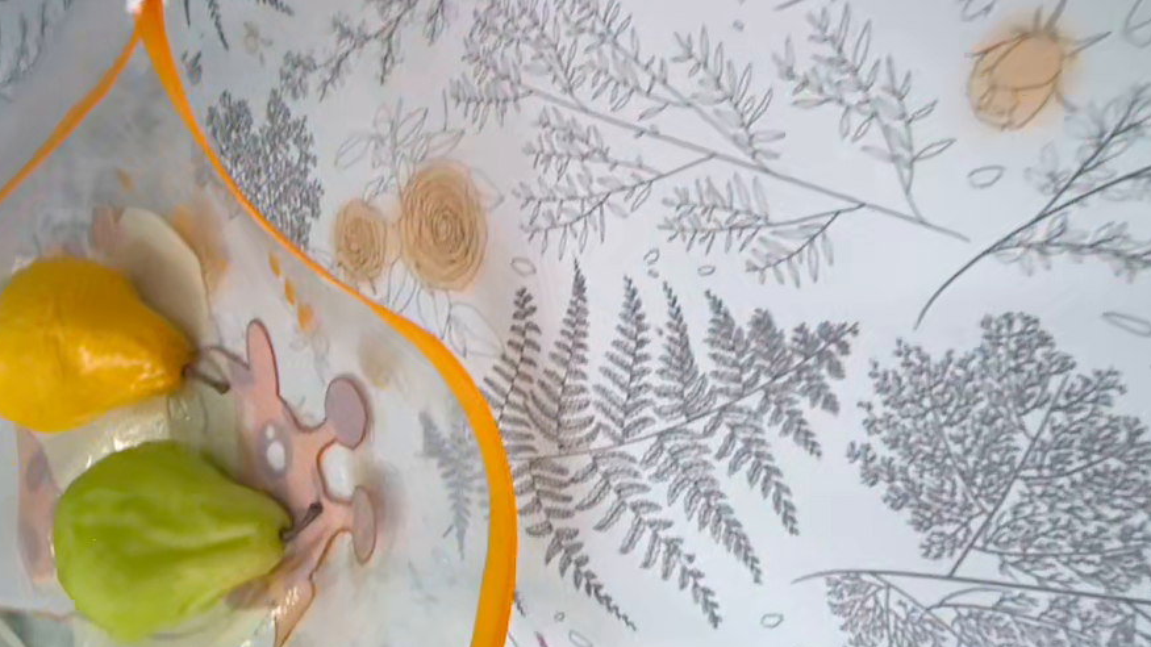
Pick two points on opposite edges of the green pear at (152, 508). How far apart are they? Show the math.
Physical size: about 6.5 cm
Edge pixels: (124, 451), (204, 612)
Size in pixels = sqrt((204 - 124)^2 + (612 - 451)^2) = 180 px
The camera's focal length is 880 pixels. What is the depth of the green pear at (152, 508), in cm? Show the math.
Depth = focal length * physical size / size in pixels = 880 * 6.5 / 180 = 31.8 cm
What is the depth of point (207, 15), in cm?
36.1
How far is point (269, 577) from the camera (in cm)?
36.6
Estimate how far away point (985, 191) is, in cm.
19.4
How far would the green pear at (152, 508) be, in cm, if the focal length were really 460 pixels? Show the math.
Depth = focal length * physical size / size in pixels = 460 * 6.5 / 180 = 16.6 cm
